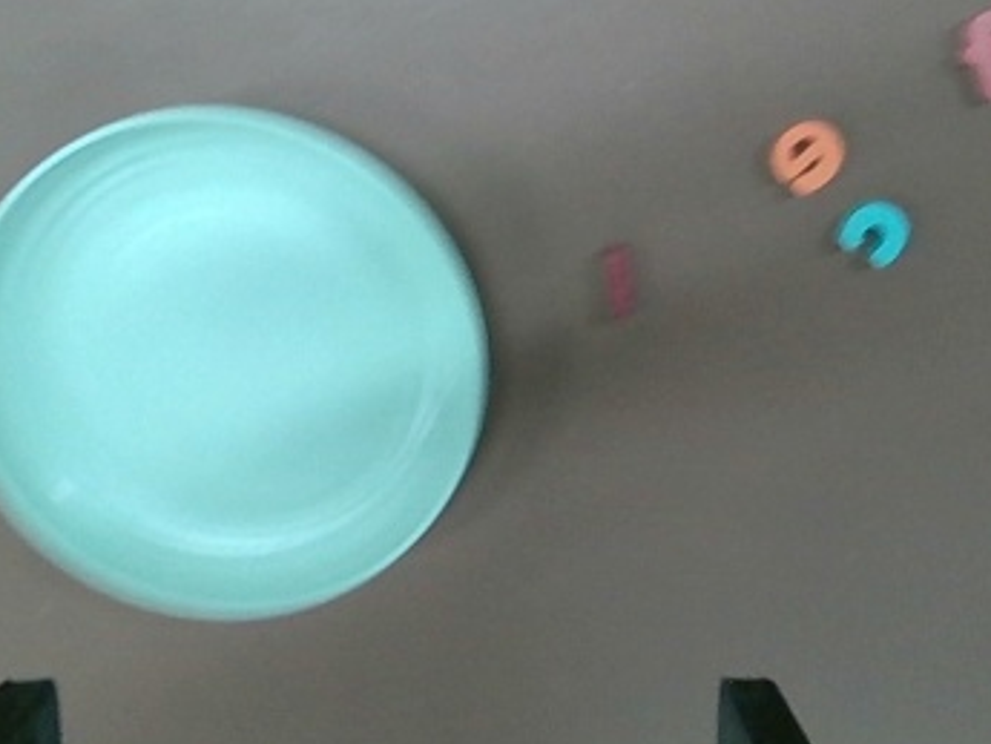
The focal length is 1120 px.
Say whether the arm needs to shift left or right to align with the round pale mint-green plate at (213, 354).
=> left
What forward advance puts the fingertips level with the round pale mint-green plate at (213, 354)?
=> around 0.268 meters
